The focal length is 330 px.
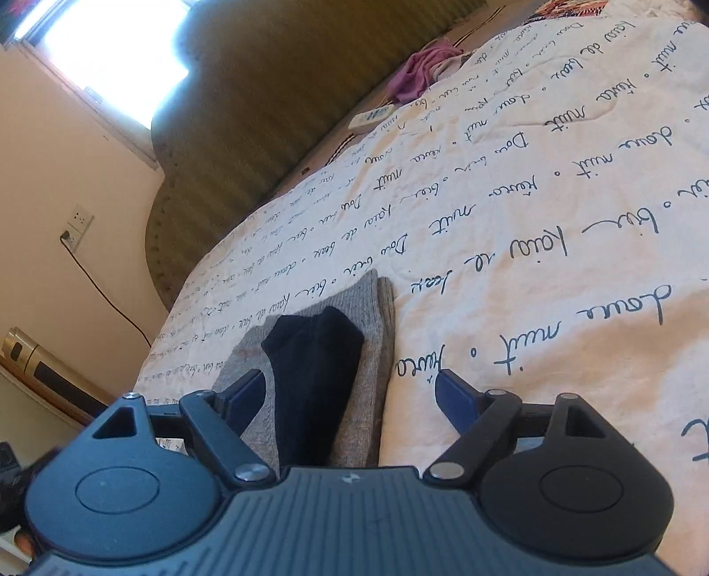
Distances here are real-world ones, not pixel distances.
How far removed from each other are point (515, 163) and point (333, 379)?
215 mm

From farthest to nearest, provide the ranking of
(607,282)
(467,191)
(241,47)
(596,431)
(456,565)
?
(241,47), (467,191), (607,282), (596,431), (456,565)

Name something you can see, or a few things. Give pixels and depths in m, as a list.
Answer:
- grey knit garment [372, 336]: 0.220 m
- script-printed bed sheet [553, 265]: 0.155 m

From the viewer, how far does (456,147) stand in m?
0.313

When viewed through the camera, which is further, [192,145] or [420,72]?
[192,145]

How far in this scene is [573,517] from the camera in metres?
0.038

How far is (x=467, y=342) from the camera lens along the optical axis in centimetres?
17.1

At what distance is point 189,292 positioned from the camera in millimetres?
831

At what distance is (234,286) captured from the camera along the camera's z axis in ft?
1.874

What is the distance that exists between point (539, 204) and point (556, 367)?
0.117 metres

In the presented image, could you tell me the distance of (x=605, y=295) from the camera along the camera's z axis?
12.0 cm

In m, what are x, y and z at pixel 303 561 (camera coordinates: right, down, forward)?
(-0.007, 0.037, 0.036)

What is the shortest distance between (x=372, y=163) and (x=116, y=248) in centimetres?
101.0

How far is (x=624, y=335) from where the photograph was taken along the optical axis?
0.343ft

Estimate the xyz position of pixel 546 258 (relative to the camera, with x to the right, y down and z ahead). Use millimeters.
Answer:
(110, -22, 162)

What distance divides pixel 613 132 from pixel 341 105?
1.126m

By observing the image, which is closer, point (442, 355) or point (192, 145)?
point (442, 355)

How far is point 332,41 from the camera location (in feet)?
3.238
